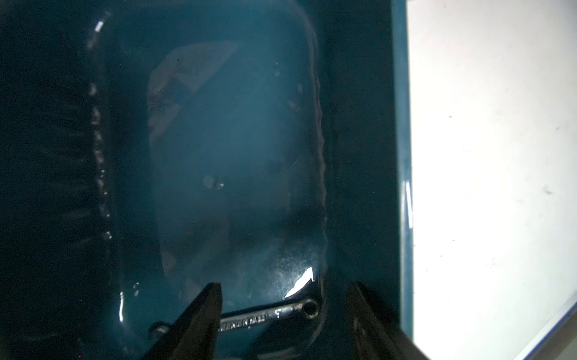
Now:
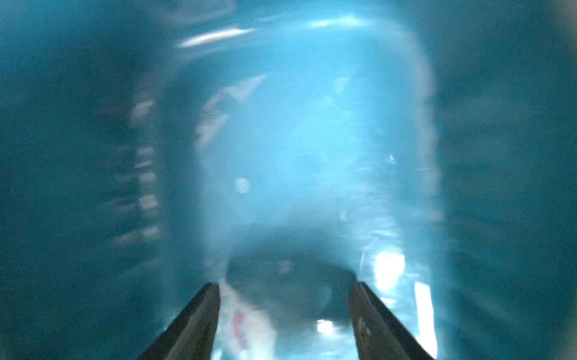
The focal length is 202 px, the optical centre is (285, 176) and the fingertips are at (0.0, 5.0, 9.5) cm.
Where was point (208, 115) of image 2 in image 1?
[159, 104]
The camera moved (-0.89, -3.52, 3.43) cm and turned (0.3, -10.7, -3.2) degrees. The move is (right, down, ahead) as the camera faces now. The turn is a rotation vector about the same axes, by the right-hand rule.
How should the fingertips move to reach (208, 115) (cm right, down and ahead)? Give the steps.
Same point in image 1: (159, 104)
Lens distortion: small, but non-square pixels can throw off triangulation
Depth by eye ≈ 10.4 cm
Right of the camera = (x − centre x) × depth / focal length = (208 − 285) × 10.4 / 202 = -4.0 cm
Down from the camera = (y − centre y) × depth / focal length = (115 − 176) × 10.4 / 202 = -3.1 cm
Offset = (right, down, depth) − fingertips = (-4.0, -3.1, 10.4) − (0.0, 5.0, 9.5) = (-4.0, -8.1, 0.9) cm
Would the fingertips close on that exact spot? no
